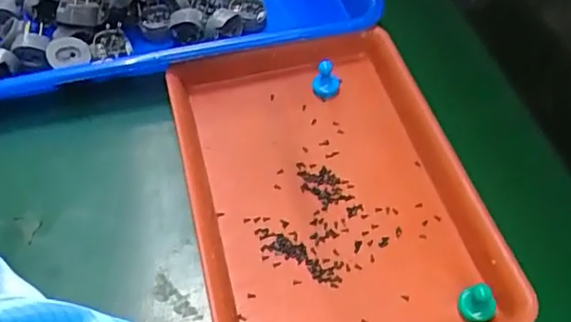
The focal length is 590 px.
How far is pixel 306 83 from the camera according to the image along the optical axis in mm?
421

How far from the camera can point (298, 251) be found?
1.079 feet

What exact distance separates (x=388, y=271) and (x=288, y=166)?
0.298 feet

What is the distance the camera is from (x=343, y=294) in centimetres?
31.3

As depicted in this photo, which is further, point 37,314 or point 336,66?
point 336,66

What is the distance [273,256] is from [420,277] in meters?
0.081

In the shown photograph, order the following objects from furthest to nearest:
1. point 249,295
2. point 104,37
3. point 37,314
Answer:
1. point 104,37
2. point 249,295
3. point 37,314

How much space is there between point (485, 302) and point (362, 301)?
6.2 cm

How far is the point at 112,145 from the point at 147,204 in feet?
0.195

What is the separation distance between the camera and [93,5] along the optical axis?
428 mm

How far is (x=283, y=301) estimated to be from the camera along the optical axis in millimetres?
312

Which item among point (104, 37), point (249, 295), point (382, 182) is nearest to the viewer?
point (249, 295)

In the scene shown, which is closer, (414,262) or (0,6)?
(414,262)

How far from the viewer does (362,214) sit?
1.128ft

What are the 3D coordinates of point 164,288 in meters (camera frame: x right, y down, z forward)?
(-0.066, 0.069, 0.316)

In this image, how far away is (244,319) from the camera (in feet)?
0.999

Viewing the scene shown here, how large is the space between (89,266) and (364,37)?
0.241 m

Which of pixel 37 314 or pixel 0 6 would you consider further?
pixel 0 6

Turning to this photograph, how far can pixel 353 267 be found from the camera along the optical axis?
32.2 centimetres

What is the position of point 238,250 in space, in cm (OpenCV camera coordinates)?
(-2.7, 5.0, 32.9)

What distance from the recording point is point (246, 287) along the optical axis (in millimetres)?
316

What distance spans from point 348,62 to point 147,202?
17.7cm

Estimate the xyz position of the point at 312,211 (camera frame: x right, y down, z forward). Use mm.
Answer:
(16, 29, 345)
